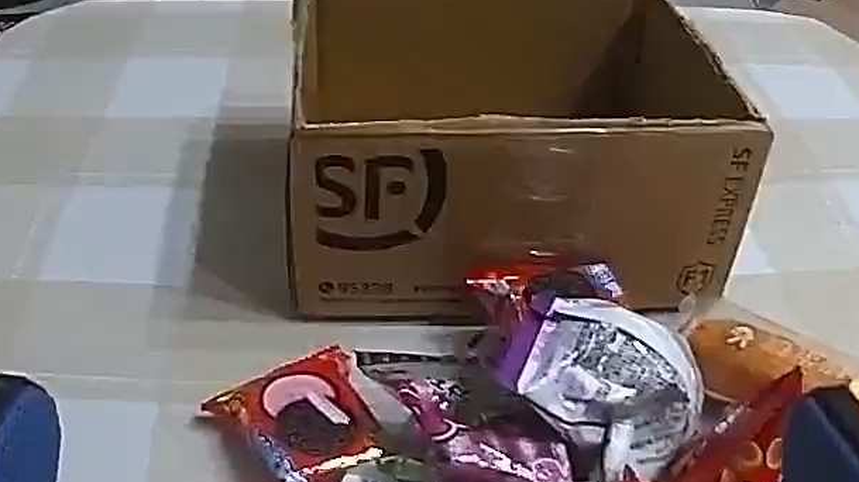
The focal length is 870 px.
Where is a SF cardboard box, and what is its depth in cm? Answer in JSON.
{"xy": [501, 164], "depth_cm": 42.6}
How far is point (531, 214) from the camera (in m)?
0.444
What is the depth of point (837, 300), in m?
0.488
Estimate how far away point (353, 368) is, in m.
0.407
